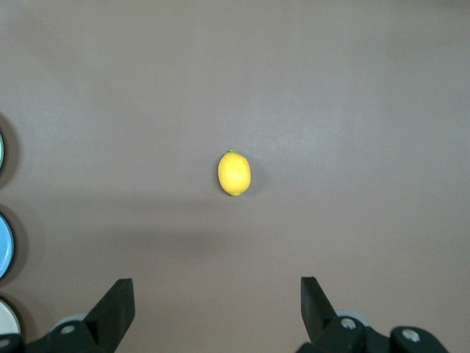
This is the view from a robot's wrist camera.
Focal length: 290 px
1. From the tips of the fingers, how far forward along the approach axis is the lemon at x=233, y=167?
approx. 15.0in
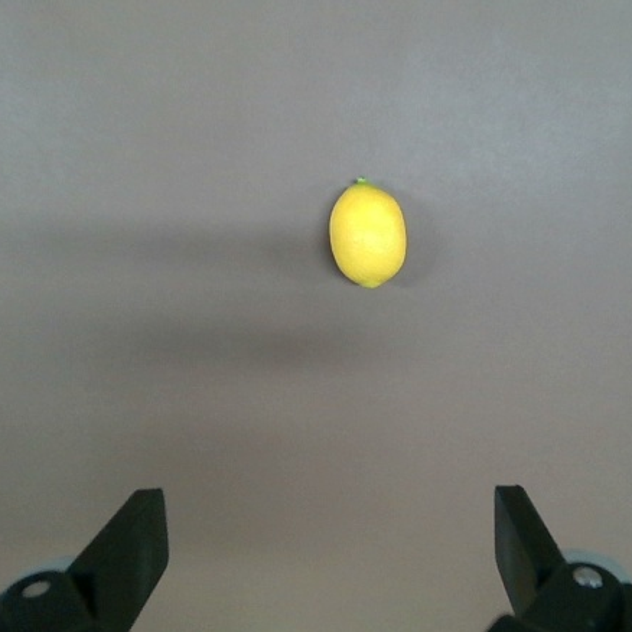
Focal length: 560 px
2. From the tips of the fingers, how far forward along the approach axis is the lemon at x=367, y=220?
approx. 11.9in
